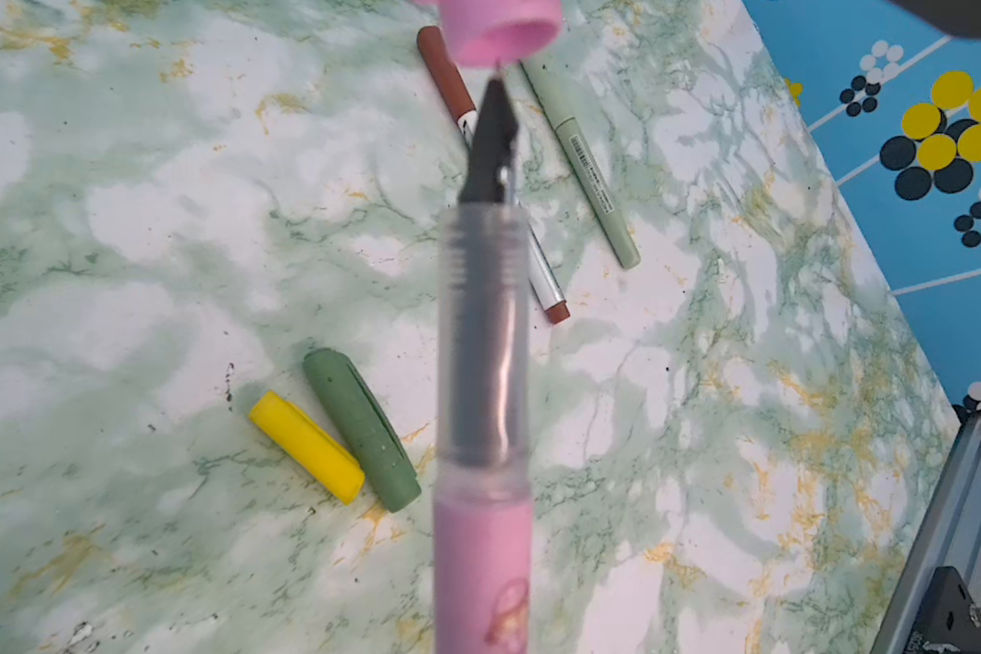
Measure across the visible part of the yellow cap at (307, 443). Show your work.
Actual span ≈ 4.2 cm
Edge pixels: (259, 400), (360, 491)
Apparent span = sqrt((360 - 259)^2 + (491 - 400)^2) = 136 px
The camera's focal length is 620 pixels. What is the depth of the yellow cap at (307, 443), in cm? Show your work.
Depth = focal length * actual span / apparent span = 620 * 4.2 / 136 = 19.1 cm
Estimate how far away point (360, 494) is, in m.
0.212
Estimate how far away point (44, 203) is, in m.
0.183
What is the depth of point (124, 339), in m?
0.184
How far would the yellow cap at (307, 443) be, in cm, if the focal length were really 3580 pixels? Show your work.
Depth = focal length * actual span / apparent span = 3580 * 4.2 / 136 = 110.6 cm
